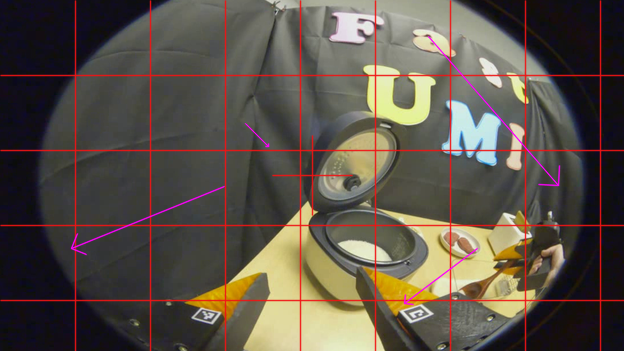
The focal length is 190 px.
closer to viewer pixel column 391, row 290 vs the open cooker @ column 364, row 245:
pixel column 391, row 290
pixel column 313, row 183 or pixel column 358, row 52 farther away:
pixel column 358, row 52
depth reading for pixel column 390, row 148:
39.9 cm
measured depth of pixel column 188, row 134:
58.2 cm
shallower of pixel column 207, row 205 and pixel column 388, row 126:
pixel column 388, row 126
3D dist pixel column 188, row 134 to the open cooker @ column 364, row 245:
76.4 cm
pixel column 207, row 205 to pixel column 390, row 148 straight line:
74.6 cm
